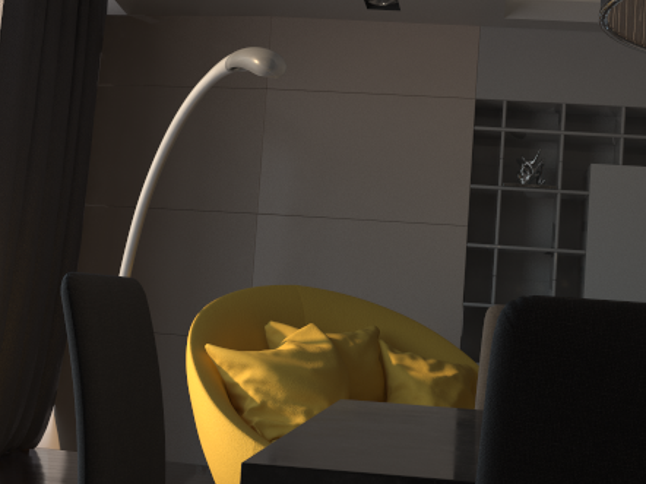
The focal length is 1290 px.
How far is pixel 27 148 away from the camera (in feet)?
19.8

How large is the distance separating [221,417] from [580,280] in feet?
9.95

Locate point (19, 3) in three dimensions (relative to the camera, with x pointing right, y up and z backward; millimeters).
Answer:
(-1334, 1051, -5682)

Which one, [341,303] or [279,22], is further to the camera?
[279,22]

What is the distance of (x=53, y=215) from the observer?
21.6 feet

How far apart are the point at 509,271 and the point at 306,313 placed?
194 cm

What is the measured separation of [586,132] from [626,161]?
28 centimetres

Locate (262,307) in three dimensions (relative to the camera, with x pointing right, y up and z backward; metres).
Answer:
(-0.26, -0.28, -5.55)

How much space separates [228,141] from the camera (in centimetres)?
717

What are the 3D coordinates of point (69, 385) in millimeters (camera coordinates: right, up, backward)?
(-1434, -809, -7353)

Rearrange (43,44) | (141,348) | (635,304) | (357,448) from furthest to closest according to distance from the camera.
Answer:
(43,44), (141,348), (357,448), (635,304)

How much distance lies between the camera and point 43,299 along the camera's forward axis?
6.60 metres

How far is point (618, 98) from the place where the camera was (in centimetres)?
689

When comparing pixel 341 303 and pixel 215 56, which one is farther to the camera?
pixel 215 56

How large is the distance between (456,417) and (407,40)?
5.00 meters

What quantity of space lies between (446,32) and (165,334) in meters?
2.37

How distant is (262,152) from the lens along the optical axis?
711cm

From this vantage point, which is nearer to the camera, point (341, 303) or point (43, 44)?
point (341, 303)

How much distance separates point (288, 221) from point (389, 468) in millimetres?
5597

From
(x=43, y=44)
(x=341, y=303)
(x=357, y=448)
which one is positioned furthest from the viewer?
(x=43, y=44)

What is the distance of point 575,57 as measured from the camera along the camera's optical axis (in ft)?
22.7

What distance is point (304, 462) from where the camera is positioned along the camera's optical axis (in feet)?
4.92

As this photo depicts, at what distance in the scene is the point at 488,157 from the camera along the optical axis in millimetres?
7318
